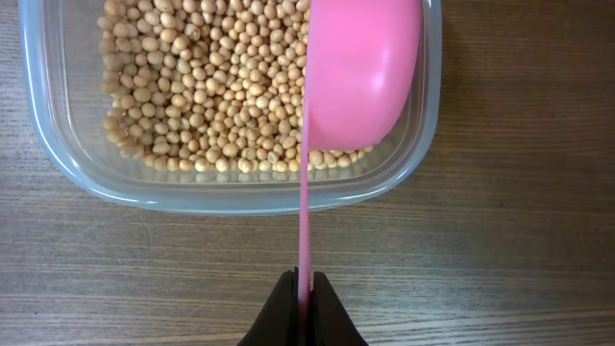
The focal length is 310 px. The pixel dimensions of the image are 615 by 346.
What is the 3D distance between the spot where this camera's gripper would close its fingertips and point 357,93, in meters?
0.062

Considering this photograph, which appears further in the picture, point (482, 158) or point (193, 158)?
point (482, 158)

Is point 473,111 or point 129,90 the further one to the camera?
point 473,111

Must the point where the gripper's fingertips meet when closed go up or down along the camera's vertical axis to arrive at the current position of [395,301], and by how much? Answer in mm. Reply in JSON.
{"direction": "down", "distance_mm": 57}

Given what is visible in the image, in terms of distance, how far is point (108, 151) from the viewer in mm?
132

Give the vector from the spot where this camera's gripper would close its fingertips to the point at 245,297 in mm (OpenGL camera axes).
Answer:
(-39, -48, -112)

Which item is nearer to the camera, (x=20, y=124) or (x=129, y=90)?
(x=129, y=90)

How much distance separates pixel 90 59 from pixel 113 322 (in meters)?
0.162

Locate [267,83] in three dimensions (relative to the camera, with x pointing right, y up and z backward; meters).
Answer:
(-0.021, 0.050, -0.175)

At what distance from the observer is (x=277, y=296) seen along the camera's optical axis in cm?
7.5

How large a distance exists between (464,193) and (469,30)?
0.110m

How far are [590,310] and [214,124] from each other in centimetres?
31.0

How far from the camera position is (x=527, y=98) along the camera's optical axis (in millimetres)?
215

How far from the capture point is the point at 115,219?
0.192 m

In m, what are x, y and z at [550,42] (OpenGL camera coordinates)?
(0.170, 0.090, -0.213)

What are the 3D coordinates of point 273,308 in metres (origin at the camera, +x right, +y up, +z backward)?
(-0.007, -0.030, -0.069)

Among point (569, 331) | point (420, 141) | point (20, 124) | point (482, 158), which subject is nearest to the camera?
point (420, 141)

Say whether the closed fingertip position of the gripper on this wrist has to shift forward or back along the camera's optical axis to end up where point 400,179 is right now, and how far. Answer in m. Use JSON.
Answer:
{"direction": "forward", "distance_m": 0.038}

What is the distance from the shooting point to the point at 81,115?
0.125m

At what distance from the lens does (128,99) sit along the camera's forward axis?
14.9cm

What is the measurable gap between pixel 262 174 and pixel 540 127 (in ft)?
0.658

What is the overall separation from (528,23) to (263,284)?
251 mm

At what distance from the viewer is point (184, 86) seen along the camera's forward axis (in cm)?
16.1

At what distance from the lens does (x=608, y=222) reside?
0.234m

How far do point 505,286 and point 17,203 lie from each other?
331 millimetres

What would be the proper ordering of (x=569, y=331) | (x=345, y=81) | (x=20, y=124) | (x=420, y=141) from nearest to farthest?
(x=345, y=81)
(x=420, y=141)
(x=20, y=124)
(x=569, y=331)

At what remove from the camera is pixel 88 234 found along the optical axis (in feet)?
0.626
